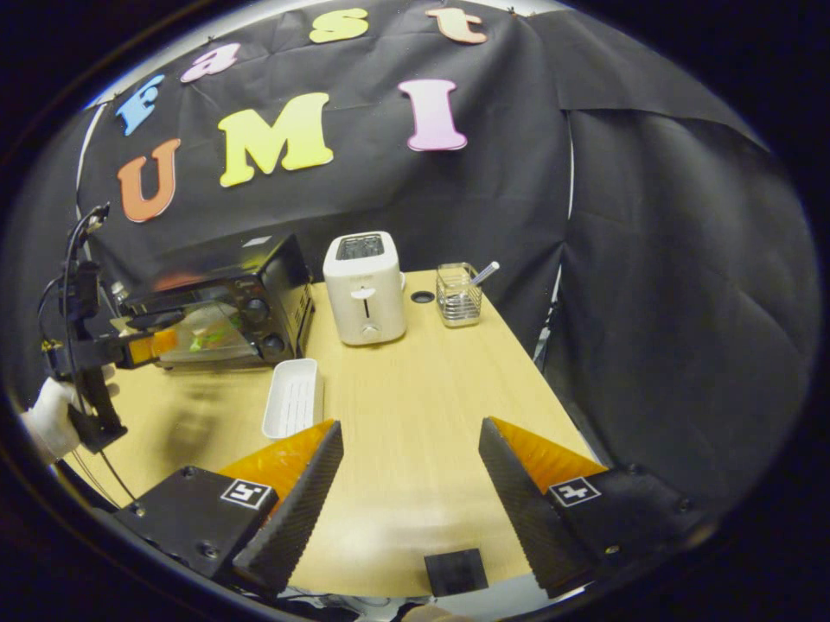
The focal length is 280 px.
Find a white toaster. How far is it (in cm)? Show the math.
Location: (360, 262)
Opposite edges: (328, 295), (401, 281)
Size in pixels = √((401 - 328)² + (295 - 281)²) = 74 px
Actual size ≈ 11.9 cm
Depth = focal length · actual size / size in pixels = 280 · 11.9 / 74 = 45.0 cm
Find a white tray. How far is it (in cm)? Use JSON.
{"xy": [295, 400], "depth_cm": 36.8}
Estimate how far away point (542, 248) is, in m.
0.804
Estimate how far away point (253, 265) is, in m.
0.356
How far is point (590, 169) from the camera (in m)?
0.547
